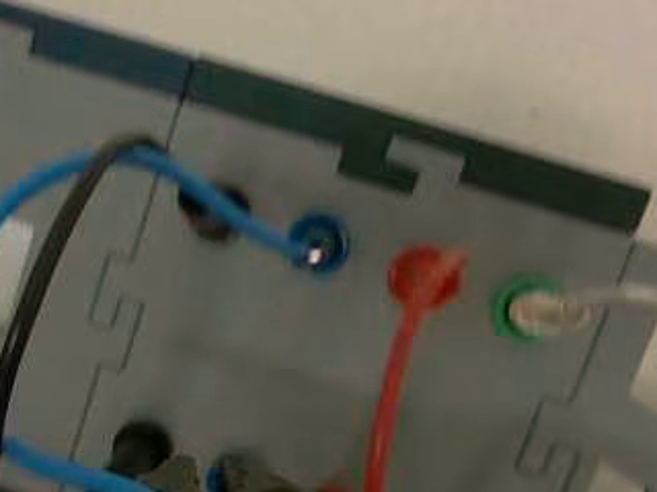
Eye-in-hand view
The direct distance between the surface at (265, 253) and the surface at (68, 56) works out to 6.3 cm.
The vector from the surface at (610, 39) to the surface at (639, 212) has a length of 6.7 cm.
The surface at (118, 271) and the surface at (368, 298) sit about 5.6 cm from each other.
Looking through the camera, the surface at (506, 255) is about 19.3 cm away.
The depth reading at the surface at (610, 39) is 24.3 cm.
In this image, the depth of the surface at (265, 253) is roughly 19.4 cm.
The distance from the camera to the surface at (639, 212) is 19.4 cm.
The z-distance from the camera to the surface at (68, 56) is 19.4 cm.
